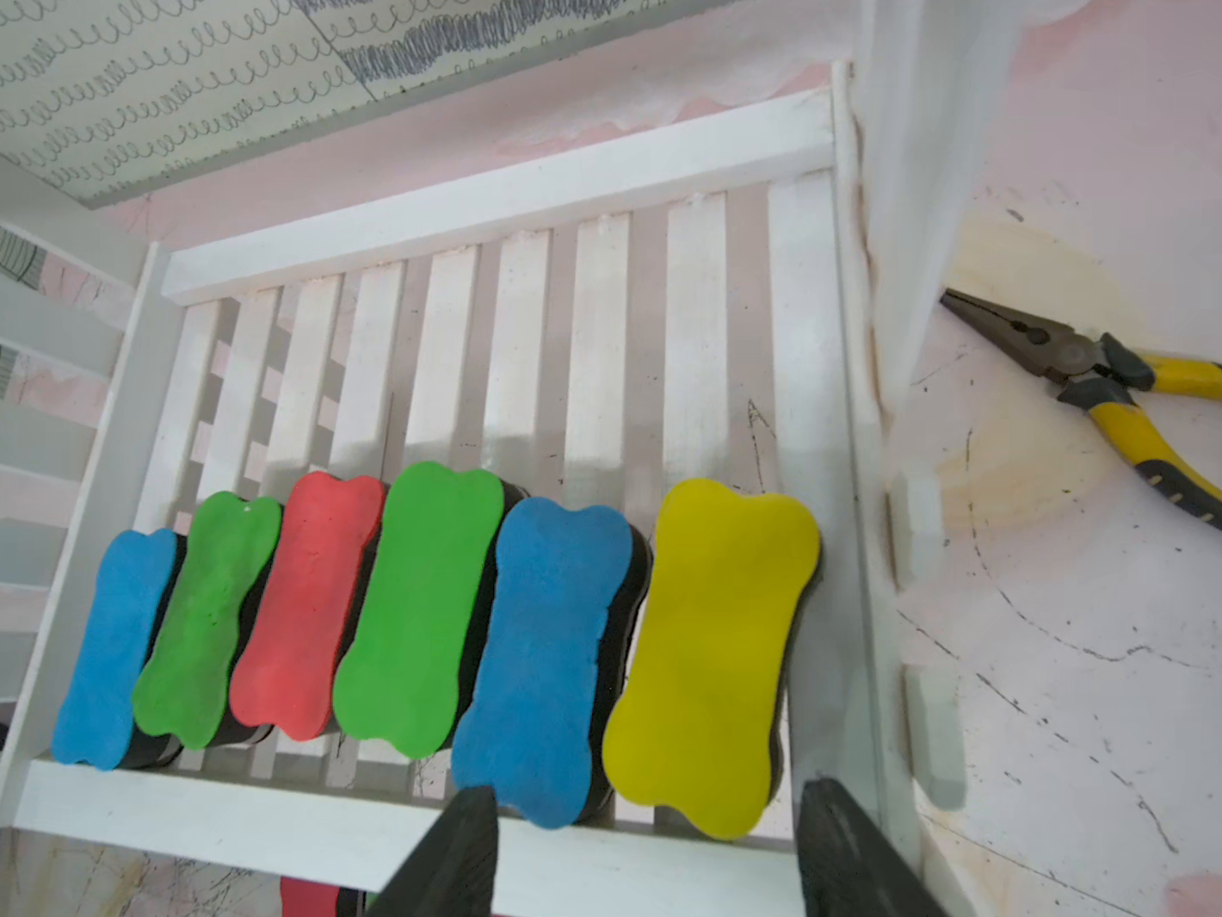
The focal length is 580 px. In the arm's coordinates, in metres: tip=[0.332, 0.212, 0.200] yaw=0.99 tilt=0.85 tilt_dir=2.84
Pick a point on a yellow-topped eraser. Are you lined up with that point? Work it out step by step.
Yellow-topped eraser: pixel (688, 734)
Going straight down, the gripper lands at: (691, 788)
Offset right in the picture ≈ 0.000 m
Offset up in the picture ≈ 0.011 m
Picture right, in the arm's axes = (cos(yaw), sin(yaw)) = (cos(0.99), sin(0.99)) = (0.549, 0.836)
Picture up, in the arm's axes = (-sin(yaw), cos(yaw)) = (-0.836, 0.549)
Move = offset right * picture right + offset up * picture up = 0.000 * (0.549, 0.836) + 0.011 * (-0.836, 0.549) = (-0.009, 0.006) m
New position = tip + move = (0.332, 0.212) + (-0.009, 0.006) = (0.323, 0.218) m
Length of the move = sqrt((-0.009)^2 + 0.006^2) = 0.011 m
Lined up (within 0.02 m)? 0.011 < 0.02, so yes
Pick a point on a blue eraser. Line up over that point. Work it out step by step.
Blue eraser: pixel (573, 561)
Going straight down, the gripper lands at: (691, 788)
Offset right in the picture ≈ -0.029 m
Offset up in the picture ≈ 0.048 m
Picture right, in the arm's axes = (cos(yaw), sin(yaw)) = (cos(0.99), sin(0.99)) = (0.549, 0.836)
Picture up, in the arm's axes = (-sin(yaw), cos(yaw)) = (-0.836, 0.549)
Move = offset right * picture right + offset up * picture up = -0.029 * (0.549, 0.836) + 0.048 * (-0.836, 0.549) = (-0.056, 0.002) m
New position = tip + move = (0.332, 0.212) + (-0.056, 0.002) = (0.276, 0.214) m
Length of the move = sqrt((-0.056)^2 + 0.002^2) = 0.056 m
Already lined up (within 0.02 m)? 0.056 >= 0.02, so no
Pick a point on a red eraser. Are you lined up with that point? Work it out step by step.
Red eraser: pixel (332, 511)
Going straight down, the gripper lands at: (691, 788)
Offset right in the picture ≈ -0.107 m
Offset up in the picture ≈ 0.067 m
Picture right, in the arm's axes = (cos(yaw), sin(yaw)) = (cos(0.99), sin(0.99)) = (0.549, 0.836)
Picture up, in the arm's axes = (-sin(yaw), cos(yaw)) = (-0.836, 0.549)
Move = offset right * picture right + offset up * picture up = -0.107 * (0.549, 0.836) + 0.067 * (-0.836, 0.549) = (-0.115, -0.053) m
New position = tip + move = (0.332, 0.212) + (-0.115, -0.053) = (0.217, 0.159) m
Length of the move = sqrt((-0.115)^2 + (-0.053)^2) = 0.127 m
Lined up (within 0.02 m)? 0.127 >= 0.02, so no
